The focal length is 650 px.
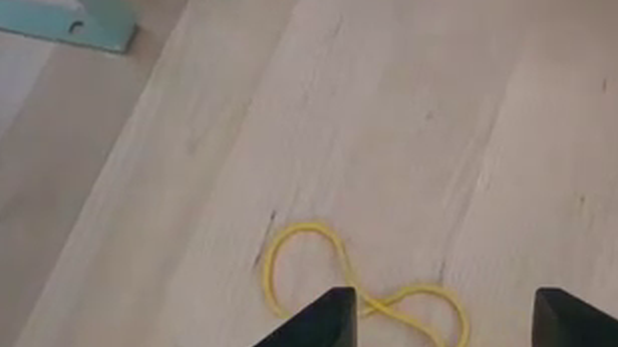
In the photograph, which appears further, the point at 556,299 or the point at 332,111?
the point at 332,111

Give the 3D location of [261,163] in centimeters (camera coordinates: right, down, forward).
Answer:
(-1.7, -0.4, 25.1)

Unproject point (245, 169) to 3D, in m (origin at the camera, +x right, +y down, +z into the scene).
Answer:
(-0.023, -0.001, 0.251)

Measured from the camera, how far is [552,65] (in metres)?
0.239

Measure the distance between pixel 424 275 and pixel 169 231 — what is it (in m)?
0.096

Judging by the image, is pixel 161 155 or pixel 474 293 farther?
pixel 161 155

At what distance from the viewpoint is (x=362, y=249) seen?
0.229 m

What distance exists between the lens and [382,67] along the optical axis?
0.255m

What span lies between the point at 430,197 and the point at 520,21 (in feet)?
0.265

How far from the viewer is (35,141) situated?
0.277 m

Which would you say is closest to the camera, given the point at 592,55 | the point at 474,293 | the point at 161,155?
the point at 474,293

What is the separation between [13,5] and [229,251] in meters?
0.160

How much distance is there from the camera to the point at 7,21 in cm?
30.5

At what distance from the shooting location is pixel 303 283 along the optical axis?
22.9cm

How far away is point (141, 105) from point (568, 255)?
0.175 metres

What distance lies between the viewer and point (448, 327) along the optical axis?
0.695 ft

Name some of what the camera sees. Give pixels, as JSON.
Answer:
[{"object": "yellow rubber band", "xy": [376, 315]}]

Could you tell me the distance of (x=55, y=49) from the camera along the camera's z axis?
0.294 m
